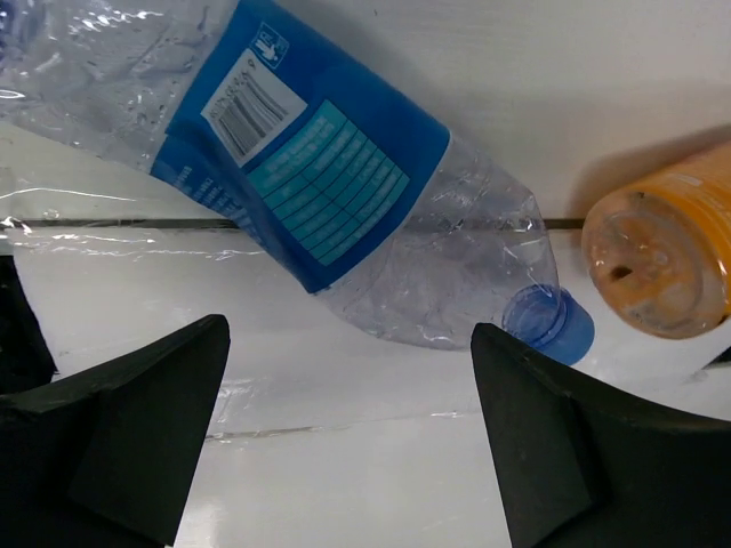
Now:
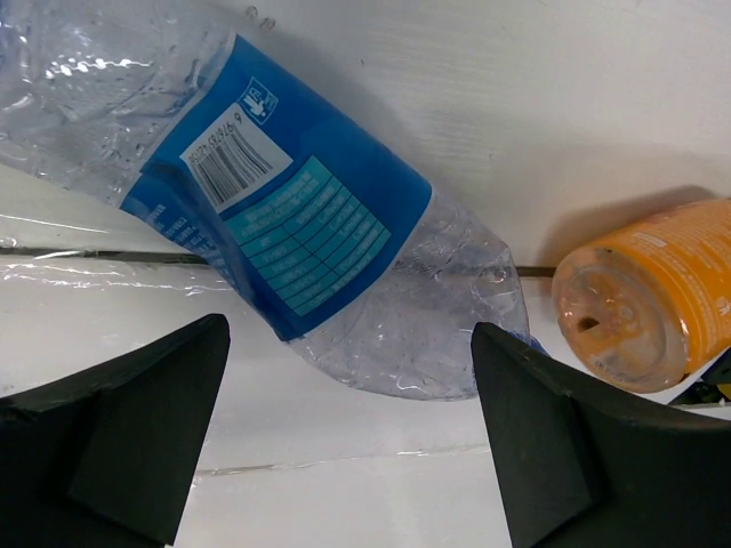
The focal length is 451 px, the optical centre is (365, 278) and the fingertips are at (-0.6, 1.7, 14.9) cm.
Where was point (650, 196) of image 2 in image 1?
[684, 137]
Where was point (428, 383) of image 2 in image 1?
[456, 333]
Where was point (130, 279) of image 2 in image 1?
[165, 246]
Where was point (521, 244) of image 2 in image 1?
[549, 196]
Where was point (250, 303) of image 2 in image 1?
[278, 259]
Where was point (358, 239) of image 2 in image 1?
[376, 185]
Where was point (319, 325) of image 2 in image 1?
[344, 275]
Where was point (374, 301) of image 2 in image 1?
[397, 252]
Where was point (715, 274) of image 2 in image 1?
out of view
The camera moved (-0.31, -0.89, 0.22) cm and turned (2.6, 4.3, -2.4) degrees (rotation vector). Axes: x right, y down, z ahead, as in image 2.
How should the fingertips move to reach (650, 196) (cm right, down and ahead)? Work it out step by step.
Same point in image 1: (684, 137)
Lens distortion: small
With the camera's turn undone = (684, 137) rotated by (-2.6, -4.3, 2.4) degrees = (637, 177)
Disparity in y = 177 - 196 = -19 px
Pixels from centre = 177 - 278 = -101 px
Depth = (focal length × move down - pixels from centre × move ahead) / disparity = (451 × (-0.89) - (-101) × 0.22) / (-19) = (-401.39 - (-22.22)) / (-19) = -379.17 / (-19) = 20.0 cm
Right of the camera ≈ 12.9 cm
Down from the camera ≈ -3.6 cm
From the fingertips = (right, down, depth) - fingertips = (12.9, -3.6, 20.0) - (-0.6, 1.7, 14.9) = (13.5, -5.3, 5.1) cm
Between the fingers? no
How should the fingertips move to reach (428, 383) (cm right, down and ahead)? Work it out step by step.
Same point in image 1: (456, 333)
Lens distortion: small
With the camera's turn undone = (456, 333) rotated by (-2.6, -4.3, 2.4) degrees = (419, 356)
Disparity in y = 356 - 383 = -27 px
Pixels from centre = 356 - 278 = 78 px
Depth = (focal length × move down - pixels from centre × move ahead) / disparity = (451 × (-0.89) - 78 × 0.22) / (-27) = (-401.39 - 17.16) / (-27) = -418.55 / (-27) = 15.5 cm
Right of the camera = (x - centre x) × depth / focal length = (428 - 365) × 15.5 / 451 = 2.2 cm
Down from the camera = (y - centre y) × depth / focal length = (383 - 278) × 15.5 / 451 = 3.6 cm
From the fingertips = (right, down, depth) - fingertips = (2.2, 3.6, 15.5) - (-0.6, 1.7, 14.9) = (2.8, 1.9, 0.6) cm
Between the fingers? maybe
